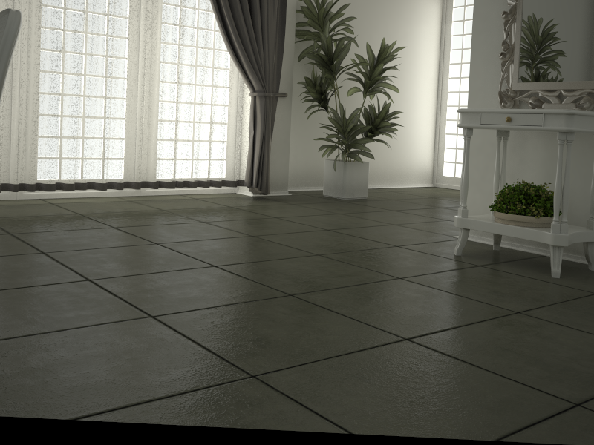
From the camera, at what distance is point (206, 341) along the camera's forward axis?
204 centimetres

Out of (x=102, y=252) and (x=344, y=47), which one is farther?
(x=344, y=47)

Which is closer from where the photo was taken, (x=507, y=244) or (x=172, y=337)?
(x=172, y=337)

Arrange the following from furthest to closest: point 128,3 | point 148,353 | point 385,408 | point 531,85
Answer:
point 128,3, point 531,85, point 148,353, point 385,408

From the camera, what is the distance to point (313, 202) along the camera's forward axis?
5827 millimetres

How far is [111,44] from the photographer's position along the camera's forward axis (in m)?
4.97

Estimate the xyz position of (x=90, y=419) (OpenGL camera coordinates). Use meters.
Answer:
(-0.45, -0.43, -1.50)

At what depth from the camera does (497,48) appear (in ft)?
12.8

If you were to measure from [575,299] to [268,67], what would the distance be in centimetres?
367

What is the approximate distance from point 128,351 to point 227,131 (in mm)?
4051

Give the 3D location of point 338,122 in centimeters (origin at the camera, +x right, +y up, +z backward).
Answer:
(39, 93, -603)

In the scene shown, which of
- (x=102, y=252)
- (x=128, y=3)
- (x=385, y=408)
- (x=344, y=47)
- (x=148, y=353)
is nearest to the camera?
(x=385, y=408)

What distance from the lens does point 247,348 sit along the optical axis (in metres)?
1.99

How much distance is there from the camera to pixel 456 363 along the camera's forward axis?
193cm

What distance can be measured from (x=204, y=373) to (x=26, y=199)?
3837 mm

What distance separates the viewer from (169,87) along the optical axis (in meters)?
5.35

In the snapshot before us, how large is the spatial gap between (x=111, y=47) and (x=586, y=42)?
134 inches

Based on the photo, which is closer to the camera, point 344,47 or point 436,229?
point 436,229

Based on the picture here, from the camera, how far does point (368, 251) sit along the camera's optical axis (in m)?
3.60

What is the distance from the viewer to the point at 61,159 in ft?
16.3

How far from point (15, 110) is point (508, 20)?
11.3ft

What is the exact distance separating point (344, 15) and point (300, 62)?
79 centimetres

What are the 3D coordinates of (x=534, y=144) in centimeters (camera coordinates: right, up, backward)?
(138, 45, -374)
